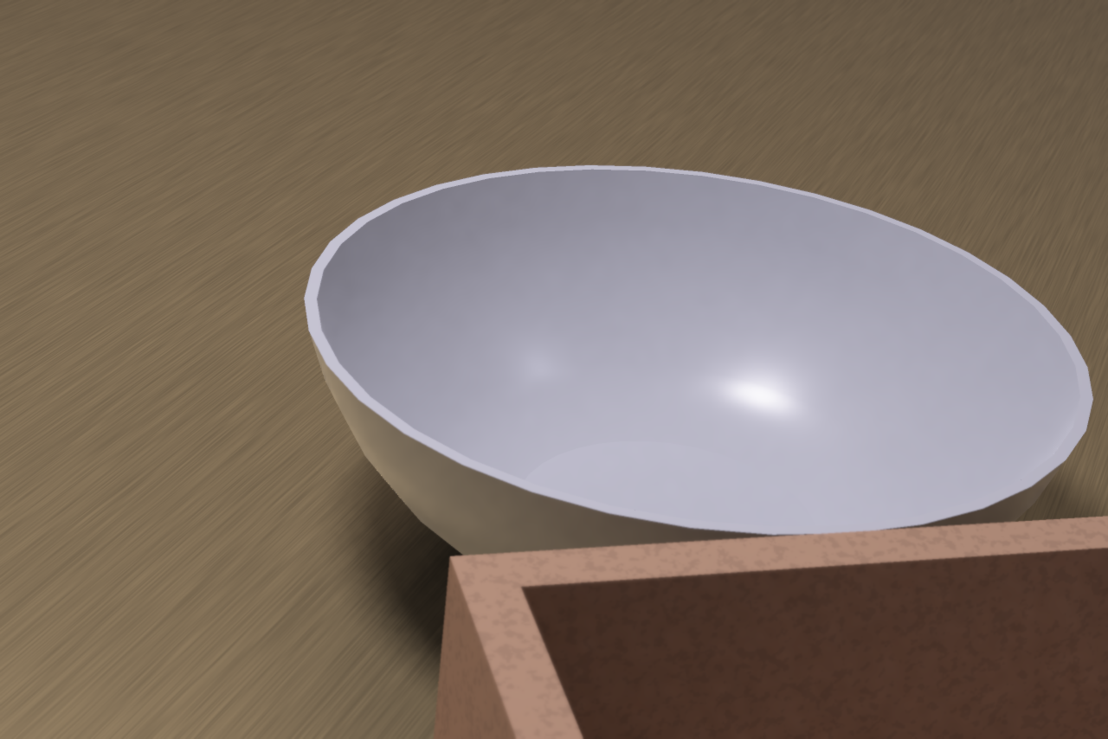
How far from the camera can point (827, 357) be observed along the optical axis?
1.766 feet

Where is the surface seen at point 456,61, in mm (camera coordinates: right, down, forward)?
(-41, -131, 806)

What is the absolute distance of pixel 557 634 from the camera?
0.346m

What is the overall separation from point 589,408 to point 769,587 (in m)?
0.188

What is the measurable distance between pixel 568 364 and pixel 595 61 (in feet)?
1.029

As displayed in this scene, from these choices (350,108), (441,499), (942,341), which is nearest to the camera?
(441,499)

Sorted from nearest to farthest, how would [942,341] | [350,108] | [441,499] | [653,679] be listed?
[653,679] → [441,499] → [942,341] → [350,108]

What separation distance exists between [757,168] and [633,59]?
4.84 inches

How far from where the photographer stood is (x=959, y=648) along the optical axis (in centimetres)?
37.3

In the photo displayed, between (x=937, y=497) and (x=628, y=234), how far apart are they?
12.2 centimetres

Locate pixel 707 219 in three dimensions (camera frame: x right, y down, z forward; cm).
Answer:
(4.5, -4.4, 55.2)

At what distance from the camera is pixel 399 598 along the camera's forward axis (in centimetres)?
46.0

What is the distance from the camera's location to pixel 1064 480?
54.3 centimetres

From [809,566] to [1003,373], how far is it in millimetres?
163

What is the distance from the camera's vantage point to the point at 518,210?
1.767 ft

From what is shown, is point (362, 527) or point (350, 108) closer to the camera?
point (362, 527)

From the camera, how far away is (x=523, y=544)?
404 mm

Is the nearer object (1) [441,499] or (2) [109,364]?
(1) [441,499]

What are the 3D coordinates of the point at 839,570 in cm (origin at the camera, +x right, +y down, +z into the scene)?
(5.3, 3.8, 35.5)

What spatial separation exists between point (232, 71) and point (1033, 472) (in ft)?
1.463

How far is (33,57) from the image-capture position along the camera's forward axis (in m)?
0.758

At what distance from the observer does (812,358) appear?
54.0 centimetres
